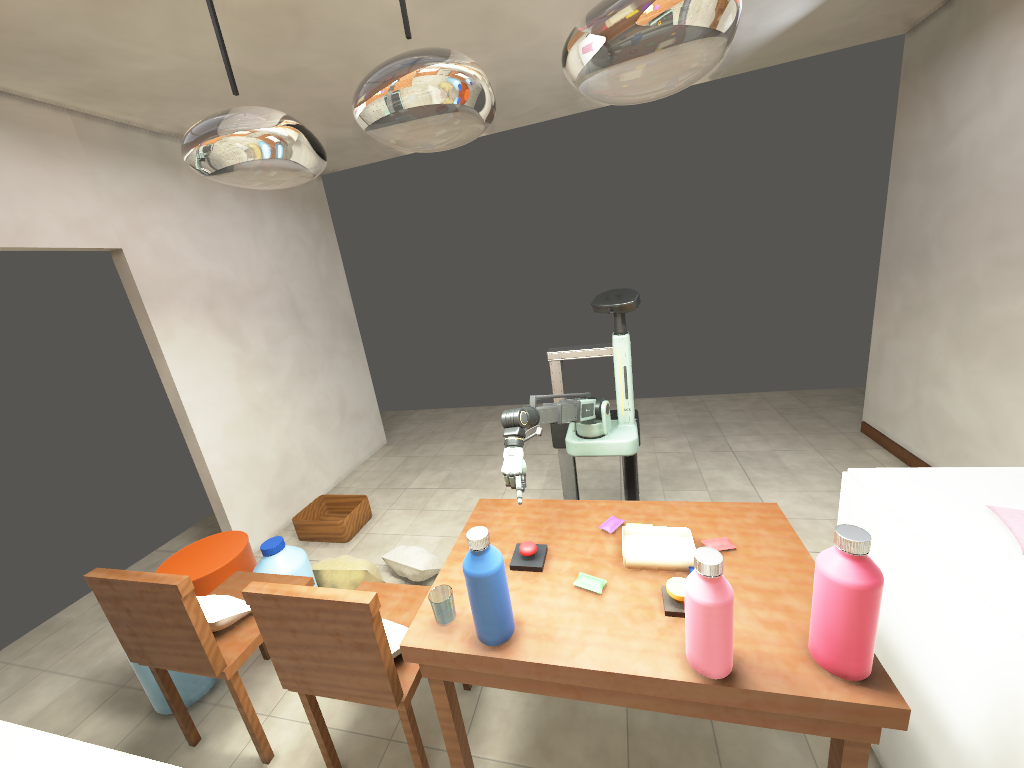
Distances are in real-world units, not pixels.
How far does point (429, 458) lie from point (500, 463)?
785 millimetres

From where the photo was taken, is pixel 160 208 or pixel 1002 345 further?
pixel 160 208

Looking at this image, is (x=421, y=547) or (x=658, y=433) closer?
(x=421, y=547)

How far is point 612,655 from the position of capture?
997mm

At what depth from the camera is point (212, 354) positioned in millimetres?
2668

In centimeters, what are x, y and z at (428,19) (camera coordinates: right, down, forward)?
(-36.5, -159.5, 174.7)

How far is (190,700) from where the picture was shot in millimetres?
1809

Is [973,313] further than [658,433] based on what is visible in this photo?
No

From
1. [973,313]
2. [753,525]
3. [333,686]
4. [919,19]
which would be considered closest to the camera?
[333,686]

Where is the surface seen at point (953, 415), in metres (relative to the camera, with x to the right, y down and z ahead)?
(2.648, 0.189, 2.395)

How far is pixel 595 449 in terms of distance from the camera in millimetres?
1908

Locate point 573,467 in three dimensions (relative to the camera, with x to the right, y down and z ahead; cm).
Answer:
(35.0, 47.6, 227.4)

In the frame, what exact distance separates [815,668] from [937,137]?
317.2 cm

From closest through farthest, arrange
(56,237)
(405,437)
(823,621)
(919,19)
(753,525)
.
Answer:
(823,621) → (753,525) → (56,237) → (919,19) → (405,437)

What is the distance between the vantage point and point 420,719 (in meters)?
1.624

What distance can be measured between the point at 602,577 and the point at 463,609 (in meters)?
0.436

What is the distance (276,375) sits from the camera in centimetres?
315.1

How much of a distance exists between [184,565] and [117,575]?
3.442 feet

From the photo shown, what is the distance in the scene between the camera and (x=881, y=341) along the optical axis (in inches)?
118.48

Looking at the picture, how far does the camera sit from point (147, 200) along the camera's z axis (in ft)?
7.715

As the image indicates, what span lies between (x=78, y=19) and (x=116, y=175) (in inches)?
38.63

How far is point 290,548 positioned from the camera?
210.9 centimetres

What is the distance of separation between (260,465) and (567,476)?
90.02 inches
